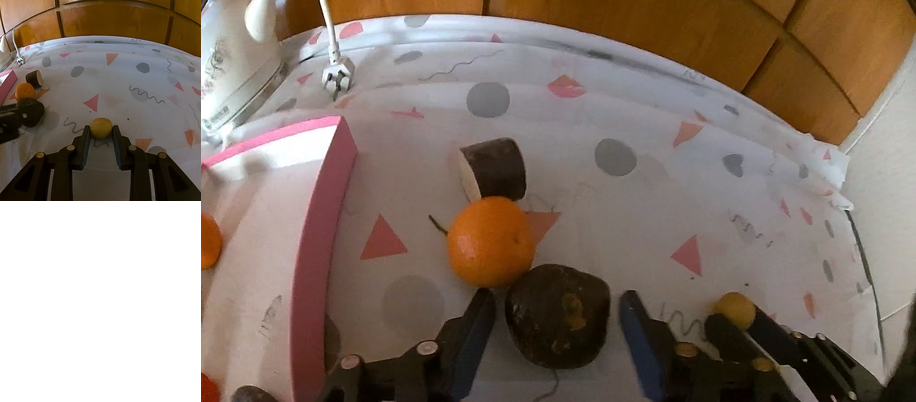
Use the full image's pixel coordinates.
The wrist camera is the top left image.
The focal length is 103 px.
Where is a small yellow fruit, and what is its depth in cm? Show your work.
Location: (101, 130)
Opposite edges: (90, 128), (112, 128)
Apparent size = 112 - 90 = 22 px
Actual size ≈ 2.5 cm
Depth = focal length * actual size / apparent size = 103 * 2.5 / 22 = 11.7 cm
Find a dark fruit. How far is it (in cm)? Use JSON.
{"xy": [31, 112], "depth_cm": 12.0}
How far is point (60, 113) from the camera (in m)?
0.143
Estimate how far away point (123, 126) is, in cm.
12.8
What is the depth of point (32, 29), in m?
0.283
